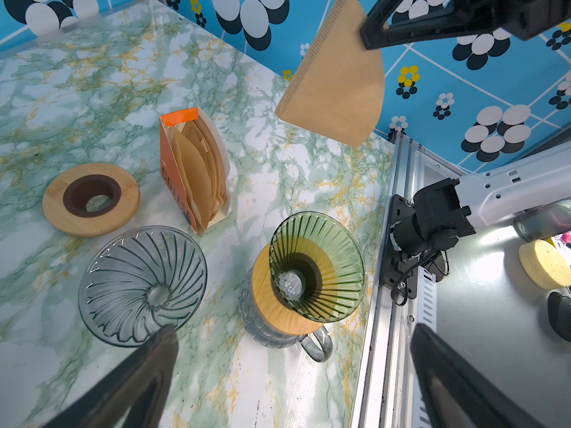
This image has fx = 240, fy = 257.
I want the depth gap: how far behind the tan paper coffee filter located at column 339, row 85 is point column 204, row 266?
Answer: 8.9 centimetres
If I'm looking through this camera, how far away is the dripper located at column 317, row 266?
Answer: 27.1 centimetres
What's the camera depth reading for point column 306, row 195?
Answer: 45.6 centimetres
